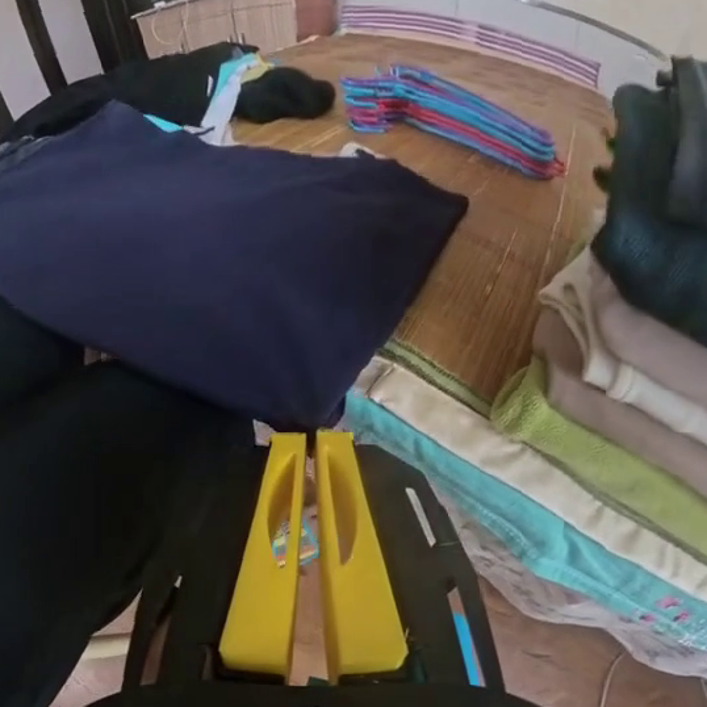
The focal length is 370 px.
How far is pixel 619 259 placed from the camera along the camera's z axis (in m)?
0.173

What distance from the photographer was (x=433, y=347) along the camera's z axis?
16.64 inches

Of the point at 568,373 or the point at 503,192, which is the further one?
the point at 503,192

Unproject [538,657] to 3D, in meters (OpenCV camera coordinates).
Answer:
(0.614, 0.885, 0.790)

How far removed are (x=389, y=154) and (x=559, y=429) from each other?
66.2cm

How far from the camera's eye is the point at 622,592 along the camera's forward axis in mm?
331

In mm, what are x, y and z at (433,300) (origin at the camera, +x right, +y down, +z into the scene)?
(101, -70, 468)

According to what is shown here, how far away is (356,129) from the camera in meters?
0.818

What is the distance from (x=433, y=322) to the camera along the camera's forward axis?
44.5cm

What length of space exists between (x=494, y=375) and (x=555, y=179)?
2.146 ft

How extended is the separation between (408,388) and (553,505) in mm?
204

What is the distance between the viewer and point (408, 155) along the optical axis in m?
0.745

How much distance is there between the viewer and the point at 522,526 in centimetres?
35.2

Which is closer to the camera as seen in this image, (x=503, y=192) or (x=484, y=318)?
(x=484, y=318)

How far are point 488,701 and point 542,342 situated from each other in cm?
37.4

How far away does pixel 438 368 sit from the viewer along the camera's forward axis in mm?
406

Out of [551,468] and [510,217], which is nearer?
[551,468]

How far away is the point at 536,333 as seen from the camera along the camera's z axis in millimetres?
382

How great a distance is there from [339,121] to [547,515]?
95.2cm

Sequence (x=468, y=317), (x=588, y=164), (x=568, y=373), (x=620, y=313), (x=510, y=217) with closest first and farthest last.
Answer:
(x=620, y=313), (x=568, y=373), (x=468, y=317), (x=510, y=217), (x=588, y=164)

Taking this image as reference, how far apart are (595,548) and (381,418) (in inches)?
11.85

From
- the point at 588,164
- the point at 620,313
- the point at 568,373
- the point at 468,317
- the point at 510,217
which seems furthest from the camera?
the point at 588,164

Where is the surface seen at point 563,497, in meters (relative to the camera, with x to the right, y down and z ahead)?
(0.233, 0.143, 0.343)
